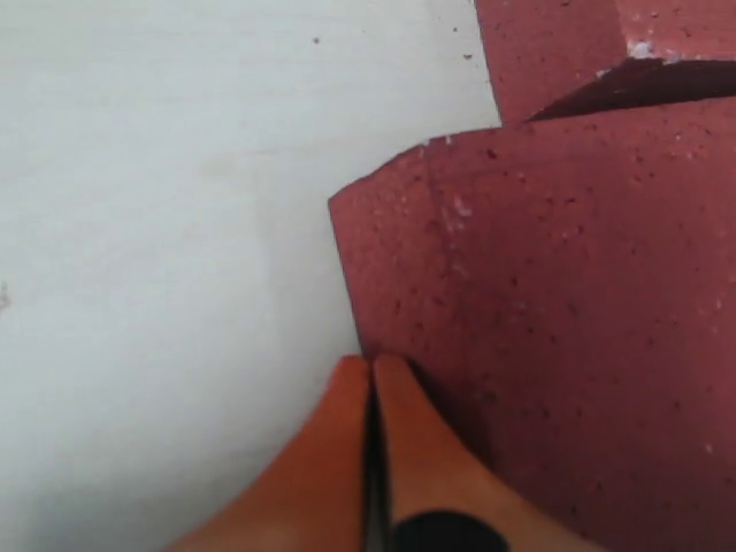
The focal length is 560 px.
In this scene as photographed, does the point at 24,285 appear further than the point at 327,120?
No

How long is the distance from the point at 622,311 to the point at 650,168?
3.1cm

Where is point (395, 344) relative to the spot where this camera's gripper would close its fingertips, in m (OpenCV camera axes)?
(0.004, -0.012, 0.000)

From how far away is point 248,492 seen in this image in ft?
0.232

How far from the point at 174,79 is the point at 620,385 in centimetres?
11.6

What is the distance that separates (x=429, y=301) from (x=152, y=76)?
8.3 cm

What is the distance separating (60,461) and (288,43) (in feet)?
0.358

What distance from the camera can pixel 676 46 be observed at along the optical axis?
0.133 m

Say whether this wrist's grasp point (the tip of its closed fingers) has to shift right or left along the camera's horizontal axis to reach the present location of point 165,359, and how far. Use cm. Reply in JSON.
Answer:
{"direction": "left", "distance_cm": 4.5}

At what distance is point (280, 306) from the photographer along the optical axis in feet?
0.444

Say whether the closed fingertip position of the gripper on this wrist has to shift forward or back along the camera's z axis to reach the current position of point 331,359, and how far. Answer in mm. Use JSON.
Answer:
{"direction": "forward", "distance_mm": 19}

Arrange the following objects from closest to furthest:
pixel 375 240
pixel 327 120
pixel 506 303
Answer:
1. pixel 506 303
2. pixel 375 240
3. pixel 327 120

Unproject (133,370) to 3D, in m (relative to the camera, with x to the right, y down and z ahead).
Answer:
(-0.049, 0.026, 0.121)

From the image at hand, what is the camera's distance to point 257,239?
13.6 cm

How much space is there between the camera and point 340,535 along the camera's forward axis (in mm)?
60

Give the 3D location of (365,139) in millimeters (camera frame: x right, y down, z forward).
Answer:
(0, -30, 152)

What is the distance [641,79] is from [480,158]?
0.067m

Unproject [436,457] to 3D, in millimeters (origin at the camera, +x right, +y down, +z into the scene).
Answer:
(10, 29, 78)

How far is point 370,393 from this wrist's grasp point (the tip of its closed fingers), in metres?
0.020

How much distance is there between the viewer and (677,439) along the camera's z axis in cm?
10.9

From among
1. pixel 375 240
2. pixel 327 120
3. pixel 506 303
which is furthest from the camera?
pixel 327 120

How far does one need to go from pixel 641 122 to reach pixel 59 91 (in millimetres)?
123

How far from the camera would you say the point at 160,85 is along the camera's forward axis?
0.132 m

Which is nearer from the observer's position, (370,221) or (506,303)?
(506,303)

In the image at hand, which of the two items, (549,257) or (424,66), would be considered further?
(424,66)

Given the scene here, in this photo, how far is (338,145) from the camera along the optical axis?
0.148 metres

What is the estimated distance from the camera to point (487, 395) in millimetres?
97
